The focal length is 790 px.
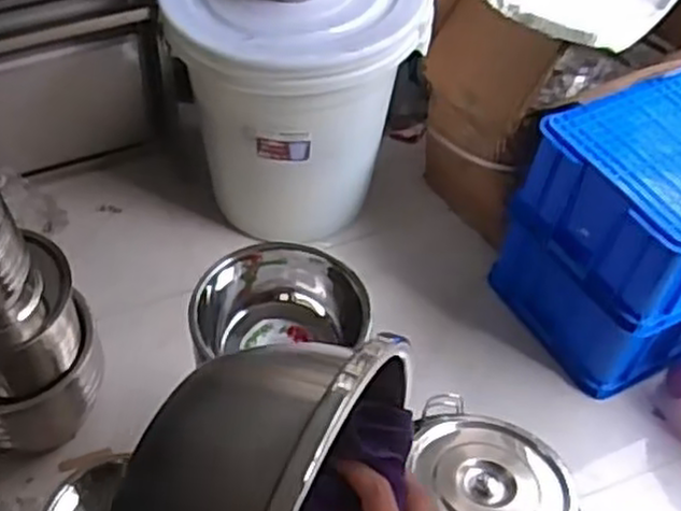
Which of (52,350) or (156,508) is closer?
(156,508)

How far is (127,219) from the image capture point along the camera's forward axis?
6.913 ft

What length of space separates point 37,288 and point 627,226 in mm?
1081

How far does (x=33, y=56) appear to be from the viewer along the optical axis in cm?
190.7

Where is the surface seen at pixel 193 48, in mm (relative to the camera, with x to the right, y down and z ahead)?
(-312, -428, 1673)

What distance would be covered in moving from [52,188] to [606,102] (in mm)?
1335

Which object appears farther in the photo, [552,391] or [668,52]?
[668,52]

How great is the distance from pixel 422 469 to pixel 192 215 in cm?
106.4

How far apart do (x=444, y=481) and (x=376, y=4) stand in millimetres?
970

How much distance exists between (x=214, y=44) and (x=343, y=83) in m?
0.28

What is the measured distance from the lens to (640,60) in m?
2.00

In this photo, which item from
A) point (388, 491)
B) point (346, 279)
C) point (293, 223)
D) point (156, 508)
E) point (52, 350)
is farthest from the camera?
point (293, 223)

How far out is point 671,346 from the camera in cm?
176.3

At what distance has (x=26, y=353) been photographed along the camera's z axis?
55.21 inches

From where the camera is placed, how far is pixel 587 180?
1.58 m

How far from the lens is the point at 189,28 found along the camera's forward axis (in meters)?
1.65

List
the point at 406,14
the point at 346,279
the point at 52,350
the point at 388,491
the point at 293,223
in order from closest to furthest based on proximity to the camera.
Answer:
the point at 388,491
the point at 346,279
the point at 52,350
the point at 406,14
the point at 293,223

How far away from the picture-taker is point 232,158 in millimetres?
1830

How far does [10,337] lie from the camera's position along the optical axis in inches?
53.52

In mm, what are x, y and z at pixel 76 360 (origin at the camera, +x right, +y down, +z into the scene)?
(-514, 205, 1485)

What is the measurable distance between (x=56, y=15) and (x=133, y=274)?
689 mm

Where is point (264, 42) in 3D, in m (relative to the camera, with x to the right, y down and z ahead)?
(-0.158, -0.422, 1.622)
